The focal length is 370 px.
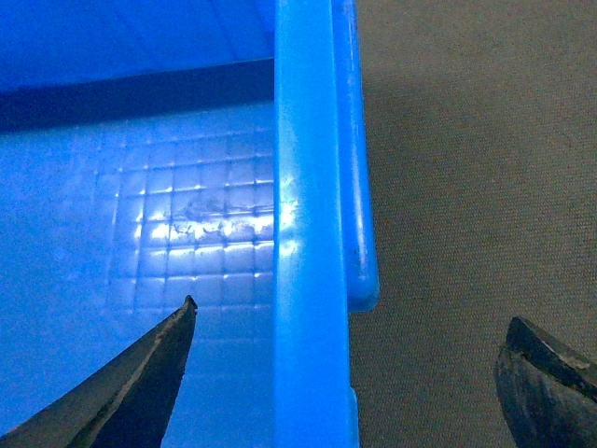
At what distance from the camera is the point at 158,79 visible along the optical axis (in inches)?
11.60

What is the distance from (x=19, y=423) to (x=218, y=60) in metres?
0.282

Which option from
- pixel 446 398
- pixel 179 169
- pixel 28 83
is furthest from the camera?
pixel 28 83

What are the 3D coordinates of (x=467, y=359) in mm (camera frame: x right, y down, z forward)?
(94, 74, 215)

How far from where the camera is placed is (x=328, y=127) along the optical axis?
3.13 inches

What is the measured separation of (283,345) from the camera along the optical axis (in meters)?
0.075

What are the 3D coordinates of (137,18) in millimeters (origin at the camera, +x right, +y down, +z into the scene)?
(-111, -141, 244)

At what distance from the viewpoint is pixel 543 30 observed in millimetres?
277

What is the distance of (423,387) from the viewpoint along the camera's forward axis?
0.699 ft

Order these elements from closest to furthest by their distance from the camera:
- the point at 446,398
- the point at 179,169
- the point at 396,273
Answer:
the point at 446,398, the point at 396,273, the point at 179,169

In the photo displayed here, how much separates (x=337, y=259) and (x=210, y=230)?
0.196 m

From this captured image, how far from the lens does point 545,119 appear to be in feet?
0.833

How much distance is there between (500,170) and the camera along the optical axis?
0.811 ft

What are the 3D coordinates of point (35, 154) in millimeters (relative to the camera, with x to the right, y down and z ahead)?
(-215, -62, 295)

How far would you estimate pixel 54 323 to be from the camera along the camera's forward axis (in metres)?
0.253

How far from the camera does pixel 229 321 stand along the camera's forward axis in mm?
234

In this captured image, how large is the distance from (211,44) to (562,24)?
26.0 cm

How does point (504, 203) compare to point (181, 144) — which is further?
point (181, 144)

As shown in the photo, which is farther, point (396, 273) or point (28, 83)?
point (28, 83)

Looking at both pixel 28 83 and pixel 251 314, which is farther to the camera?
pixel 28 83

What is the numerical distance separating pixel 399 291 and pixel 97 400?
7.49 inches

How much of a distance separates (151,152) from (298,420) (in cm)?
25.7
